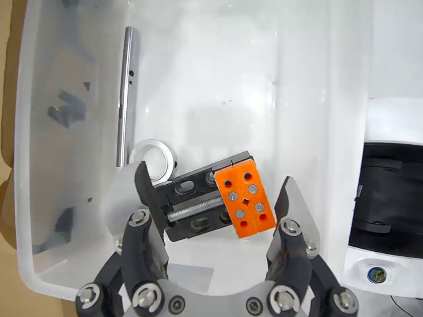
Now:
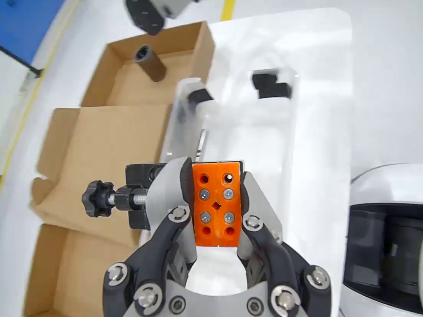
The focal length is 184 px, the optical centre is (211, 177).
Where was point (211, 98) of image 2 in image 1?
out of view
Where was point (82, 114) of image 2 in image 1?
out of view
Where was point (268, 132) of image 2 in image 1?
[241, 28]
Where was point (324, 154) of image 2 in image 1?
[332, 68]
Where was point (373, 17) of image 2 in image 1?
out of view
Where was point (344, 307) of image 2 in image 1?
hidden
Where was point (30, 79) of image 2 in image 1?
out of view
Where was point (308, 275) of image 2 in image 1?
on the gripper
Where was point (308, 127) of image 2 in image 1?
[308, 20]
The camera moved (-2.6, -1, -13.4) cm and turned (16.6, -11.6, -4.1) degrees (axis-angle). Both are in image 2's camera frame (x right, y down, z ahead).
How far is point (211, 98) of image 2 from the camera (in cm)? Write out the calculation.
In image 1: out of view, so can't triangulate
Depth ≈ 34.3 cm
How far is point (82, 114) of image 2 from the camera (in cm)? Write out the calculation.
In image 1: out of view, so can't triangulate
Depth ≈ 45.7 cm
